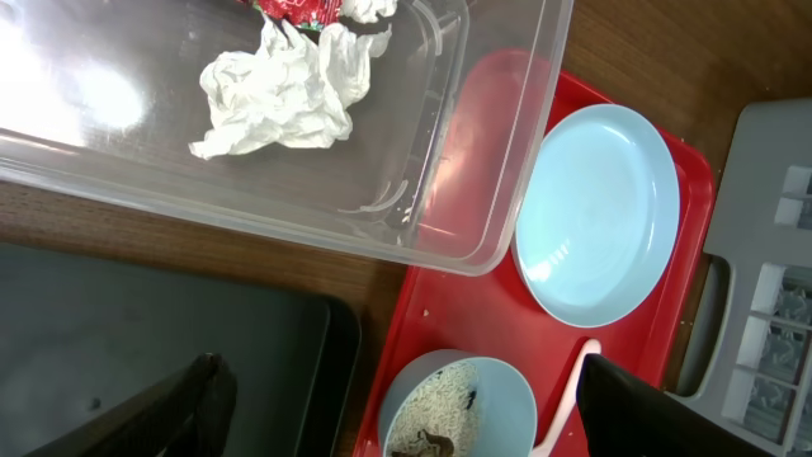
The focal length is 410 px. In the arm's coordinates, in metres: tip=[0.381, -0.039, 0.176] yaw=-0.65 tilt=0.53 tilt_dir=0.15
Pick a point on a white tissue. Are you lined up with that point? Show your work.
White tissue: at (283, 90)
Where the gripper would land: (297, 259)
Offset right in the image ~ -0.012 m
Offset up in the image ~ 0.095 m
Image right, in the arm's axes = (cos(yaw), sin(yaw)) = (cos(-0.65), sin(-0.65)) = (0.796, -0.605)
Image up, in the arm's axes = (-sin(yaw), cos(yaw)) = (0.605, 0.796)
Move = offset right * image right + offset up * image up = -0.012 * (0.796, -0.605) + 0.095 * (0.605, 0.796) = (0.048, 0.083) m
New position = tip + move = (0.381, -0.039) + (0.048, 0.083) = (0.429, 0.044) m
Length of the move = sqrt(0.048**2 + 0.083**2) = 0.096 m
Lined up (within 0.02 m)? 0.096 >= 0.02, so no
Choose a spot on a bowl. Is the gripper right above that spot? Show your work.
Bowl: at (599, 215)
Where the gripper would land: (297, 259)
Offset right in the image ~ 0.260 m
Offset up in the image ~ 0.026 m
Image right, in the arm's axes = (cos(yaw), sin(yaw)) = (cos(-0.65), sin(-0.65)) = (0.796, -0.605)
Image up, in the arm's axes = (-sin(yaw), cos(yaw)) = (0.605, 0.796)
Move = offset right * image right + offset up * image up = 0.260 * (0.796, -0.605) + 0.026 * (0.605, 0.796) = (0.223, -0.137) m
New position = tip + move = (0.381, -0.039) + (0.223, -0.137) = (0.604, -0.176) m
Length of the move = sqrt(0.223**2 + (-0.137)**2) = 0.262 m
Lined up (within 0.02 m)? 0.262 >= 0.02, so no
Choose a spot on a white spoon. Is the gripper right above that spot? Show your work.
White spoon: at (553, 433)
Where the gripper would land: (297, 259)
Offset right in the image ~ 0.223 m
Offset up in the image ~ -0.171 m
Image right, in the arm's axes = (cos(yaw), sin(yaw)) = (cos(-0.65), sin(-0.65)) = (0.796, -0.605)
Image up, in the arm's axes = (-sin(yaw), cos(yaw)) = (0.605, 0.796)
Move = offset right * image right + offset up * image up = 0.223 * (0.796, -0.605) + (-0.171) * (0.605, 0.796) = (0.074, -0.271) m
New position = tip + move = (0.381, -0.039) + (0.074, -0.271) = (0.455, -0.310) m
Length of the move = sqrt(0.074**2 + (-0.271)**2) = 0.281 m
Lined up (within 0.02 m)? 0.281 >= 0.02, so no
